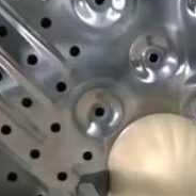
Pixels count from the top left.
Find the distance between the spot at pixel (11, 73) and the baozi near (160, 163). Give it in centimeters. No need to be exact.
About 12 cm, straight-line.

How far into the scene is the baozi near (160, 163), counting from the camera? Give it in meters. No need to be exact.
The depth is 0.22 m.

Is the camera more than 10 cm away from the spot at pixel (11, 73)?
yes

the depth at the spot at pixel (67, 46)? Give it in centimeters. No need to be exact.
Estimated at 24 cm.

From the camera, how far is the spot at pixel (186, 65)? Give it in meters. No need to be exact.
0.24 m, roughly.

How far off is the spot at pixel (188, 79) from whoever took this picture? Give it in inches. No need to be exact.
Somewhere near 10 in.

